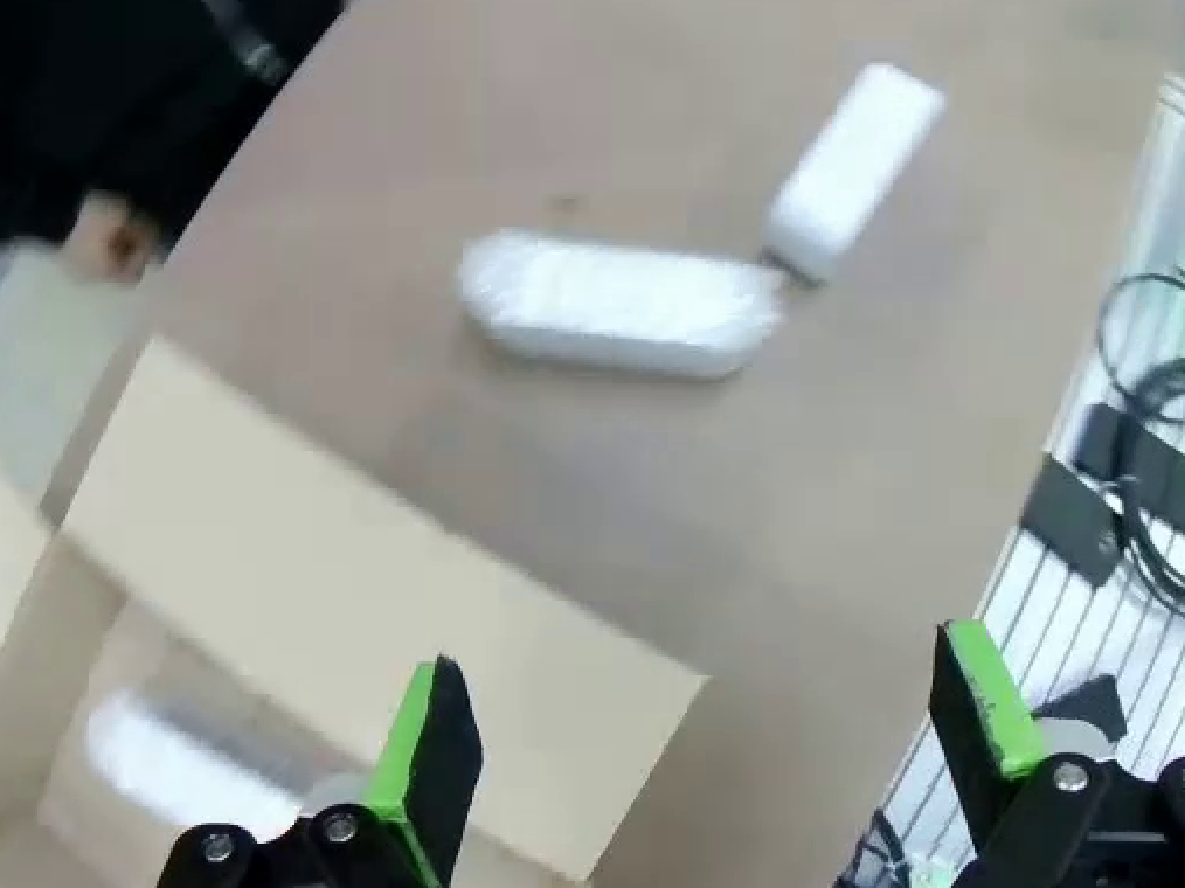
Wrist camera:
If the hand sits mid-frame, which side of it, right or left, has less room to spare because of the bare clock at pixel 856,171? right
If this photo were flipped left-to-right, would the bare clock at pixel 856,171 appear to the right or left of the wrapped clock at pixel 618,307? left
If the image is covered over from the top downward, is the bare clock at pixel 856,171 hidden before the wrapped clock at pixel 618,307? yes
